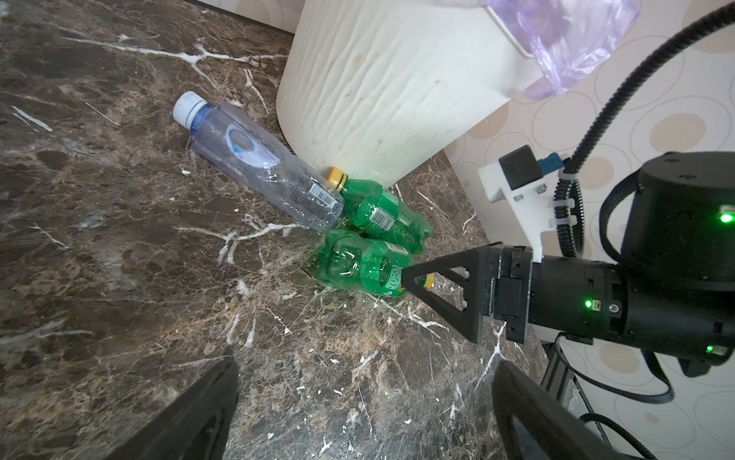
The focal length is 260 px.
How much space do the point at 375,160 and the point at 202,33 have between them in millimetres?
276

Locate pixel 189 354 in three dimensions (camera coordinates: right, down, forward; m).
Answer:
(-0.140, 0.093, 0.205)

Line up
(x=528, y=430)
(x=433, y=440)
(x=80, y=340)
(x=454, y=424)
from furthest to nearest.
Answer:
(x=454, y=424) → (x=433, y=440) → (x=80, y=340) → (x=528, y=430)

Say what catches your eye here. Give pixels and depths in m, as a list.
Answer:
- lilac bag (556, 32): 0.179 m

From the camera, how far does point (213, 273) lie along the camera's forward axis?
0.236m

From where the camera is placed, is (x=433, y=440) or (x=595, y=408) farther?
(x=595, y=408)

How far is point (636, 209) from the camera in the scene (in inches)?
6.27

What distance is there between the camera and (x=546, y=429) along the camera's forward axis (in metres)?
0.068

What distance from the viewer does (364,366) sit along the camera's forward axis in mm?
288

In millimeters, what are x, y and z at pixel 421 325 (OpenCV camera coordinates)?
(80, 126, 362)

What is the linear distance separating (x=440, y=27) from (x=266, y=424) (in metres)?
0.326

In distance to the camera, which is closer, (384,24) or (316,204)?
(384,24)

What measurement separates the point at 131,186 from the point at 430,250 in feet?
1.285

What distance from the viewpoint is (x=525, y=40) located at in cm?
18.9

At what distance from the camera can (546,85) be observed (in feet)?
0.714

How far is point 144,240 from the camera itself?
21.6cm

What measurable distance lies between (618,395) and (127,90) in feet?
3.036

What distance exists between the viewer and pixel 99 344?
179 mm
